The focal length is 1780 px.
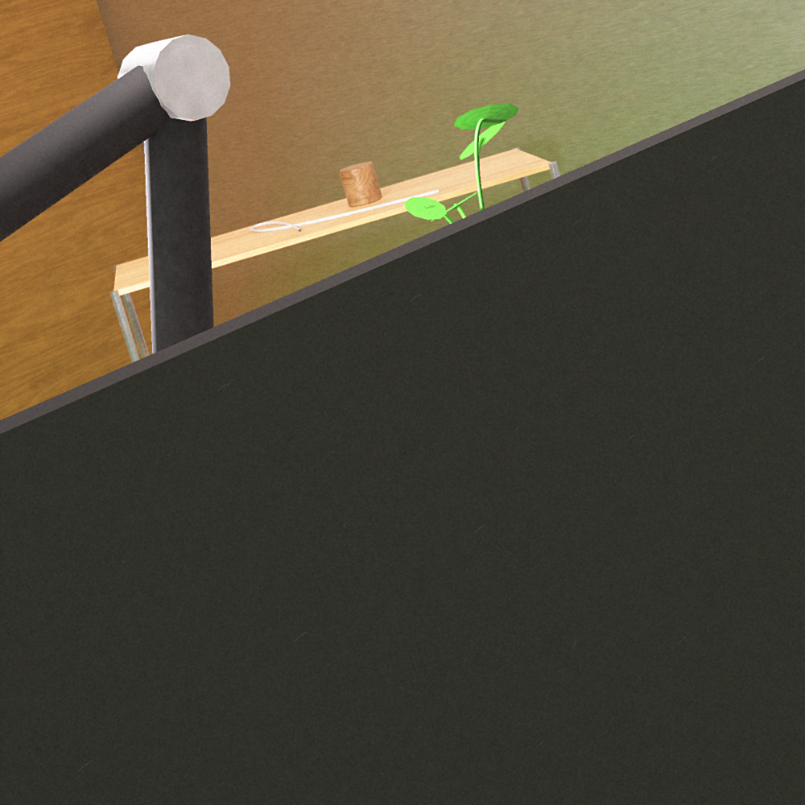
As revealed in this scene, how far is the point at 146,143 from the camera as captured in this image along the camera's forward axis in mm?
1348

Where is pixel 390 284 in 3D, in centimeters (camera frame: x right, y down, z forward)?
(-0.5, -4.8, 72.6)

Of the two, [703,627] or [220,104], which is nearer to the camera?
[703,627]

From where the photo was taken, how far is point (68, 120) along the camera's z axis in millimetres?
1286

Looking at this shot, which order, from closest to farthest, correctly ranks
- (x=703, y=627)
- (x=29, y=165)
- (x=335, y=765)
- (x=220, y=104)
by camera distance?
(x=335, y=765) → (x=703, y=627) → (x=29, y=165) → (x=220, y=104)

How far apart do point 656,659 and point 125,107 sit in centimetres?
65.7

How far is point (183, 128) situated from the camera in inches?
52.65

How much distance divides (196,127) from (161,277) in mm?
116

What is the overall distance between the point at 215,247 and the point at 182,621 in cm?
227.4

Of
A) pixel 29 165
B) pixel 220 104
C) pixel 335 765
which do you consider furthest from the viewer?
pixel 220 104

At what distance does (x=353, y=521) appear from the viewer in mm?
714

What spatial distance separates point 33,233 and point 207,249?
162.53 inches

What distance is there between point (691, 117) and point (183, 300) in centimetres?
336.9

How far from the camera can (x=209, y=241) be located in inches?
53.71

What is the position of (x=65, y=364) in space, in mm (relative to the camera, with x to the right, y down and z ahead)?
(-1026, -116, 5426)

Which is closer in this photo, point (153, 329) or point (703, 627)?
point (703, 627)

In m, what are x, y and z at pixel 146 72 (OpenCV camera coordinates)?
(-0.189, -0.245, 1.320)

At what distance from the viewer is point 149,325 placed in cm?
570.1

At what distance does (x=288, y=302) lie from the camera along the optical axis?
27.54 inches

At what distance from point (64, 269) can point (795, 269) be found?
185.46 inches

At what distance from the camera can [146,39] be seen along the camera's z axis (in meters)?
5.53

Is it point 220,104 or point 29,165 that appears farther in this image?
point 220,104

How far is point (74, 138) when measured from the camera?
1.28 meters
